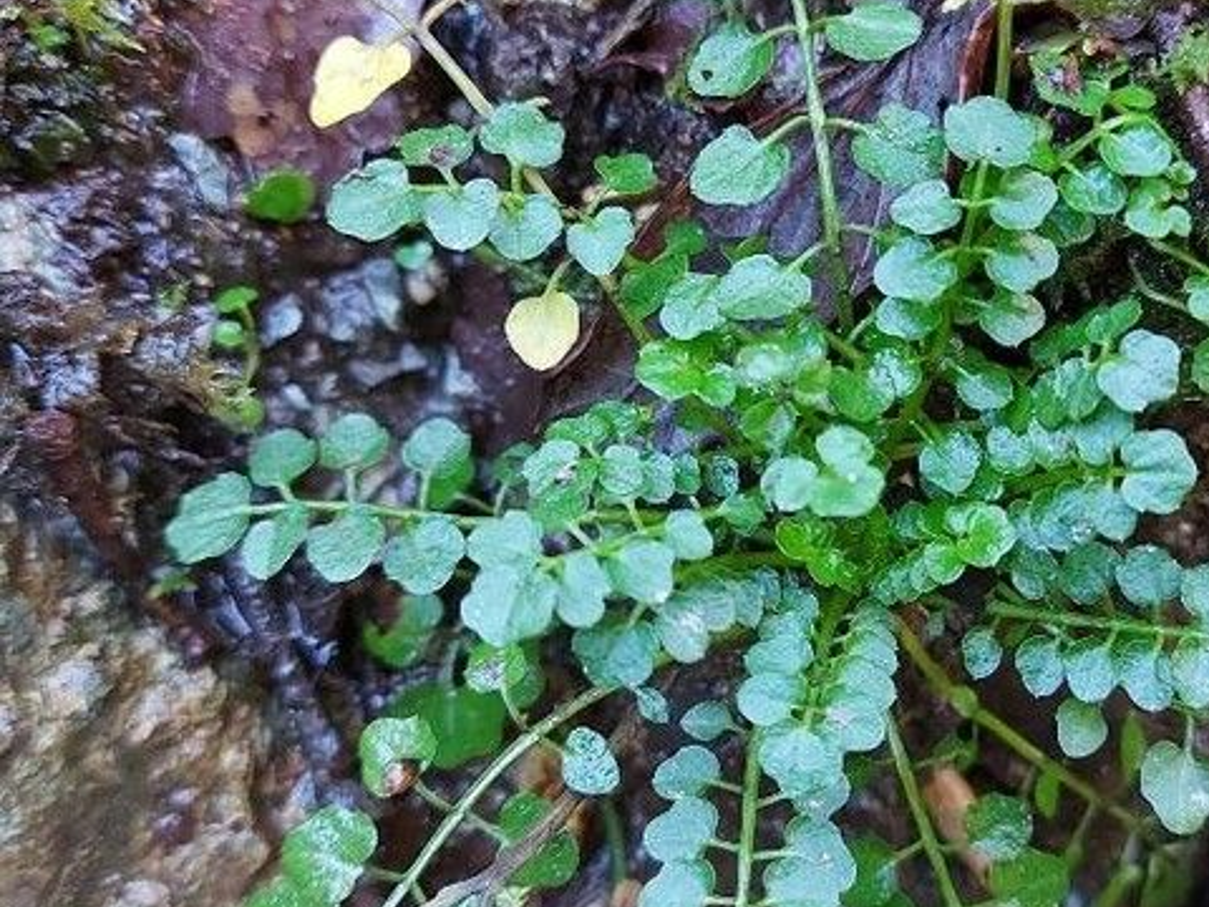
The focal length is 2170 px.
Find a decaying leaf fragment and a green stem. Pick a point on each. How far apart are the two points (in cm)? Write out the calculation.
Decaying leaf fragment: pixel (356, 76), depth: about 25.4 cm
Green stem: pixel (817, 109), depth: about 23.9 cm
Offset in the image plane: about 5.4 cm
Depth offset = 25.4 - 23.9 = 1.5 cm
Distance = sqrt(offset in the image plane^2 + depth offset^2) = sqrt(5.4^2 + 1.5^2) = 5.6 cm
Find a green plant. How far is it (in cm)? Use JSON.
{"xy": [804, 545], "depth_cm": 23.8}
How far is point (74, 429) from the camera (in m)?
0.25
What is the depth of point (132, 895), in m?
0.25
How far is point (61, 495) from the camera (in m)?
0.25
